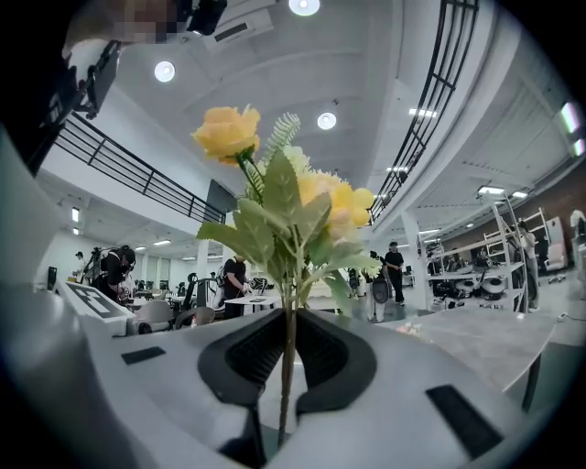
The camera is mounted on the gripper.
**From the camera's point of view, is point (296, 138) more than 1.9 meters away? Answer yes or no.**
yes

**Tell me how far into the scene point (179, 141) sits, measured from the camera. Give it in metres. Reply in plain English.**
About 3.13 meters.

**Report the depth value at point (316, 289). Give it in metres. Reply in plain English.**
About 3.43 meters from the camera.

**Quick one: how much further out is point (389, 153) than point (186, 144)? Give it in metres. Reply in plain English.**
Point (389, 153) is farther by 0.90 meters.

